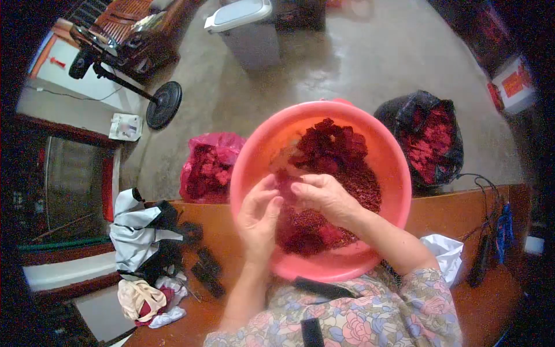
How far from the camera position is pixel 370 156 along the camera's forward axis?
1.189 ft

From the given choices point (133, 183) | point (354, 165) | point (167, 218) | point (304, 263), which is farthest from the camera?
point (133, 183)

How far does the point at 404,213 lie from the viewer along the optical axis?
299 millimetres

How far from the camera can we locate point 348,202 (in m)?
0.254

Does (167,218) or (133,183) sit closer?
(167,218)

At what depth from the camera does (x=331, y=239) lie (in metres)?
0.384

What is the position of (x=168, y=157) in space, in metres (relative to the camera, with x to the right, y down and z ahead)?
(-0.747, -0.138, 1.022)

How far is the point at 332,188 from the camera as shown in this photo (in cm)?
27.8

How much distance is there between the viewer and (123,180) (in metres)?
1.062

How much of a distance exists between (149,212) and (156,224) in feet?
0.190

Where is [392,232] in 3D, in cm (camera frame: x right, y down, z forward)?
(18.9, 9.1, 24.5)

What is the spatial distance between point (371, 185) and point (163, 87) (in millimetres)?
1437

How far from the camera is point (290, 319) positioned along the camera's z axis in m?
0.206

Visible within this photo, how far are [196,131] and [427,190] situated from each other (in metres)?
1.255

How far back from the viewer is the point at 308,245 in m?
0.380

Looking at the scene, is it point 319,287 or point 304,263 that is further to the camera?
point 304,263

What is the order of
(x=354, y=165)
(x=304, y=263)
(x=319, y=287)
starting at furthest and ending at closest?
(x=354, y=165) > (x=304, y=263) > (x=319, y=287)

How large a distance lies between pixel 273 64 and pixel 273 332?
1.179 meters

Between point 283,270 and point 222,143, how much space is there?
1.720ft

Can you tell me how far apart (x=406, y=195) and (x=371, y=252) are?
14.5 cm

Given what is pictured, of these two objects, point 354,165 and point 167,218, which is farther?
point 167,218

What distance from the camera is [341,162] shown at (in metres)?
0.389

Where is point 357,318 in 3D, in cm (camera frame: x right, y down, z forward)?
(10.8, 19.5, 17.2)
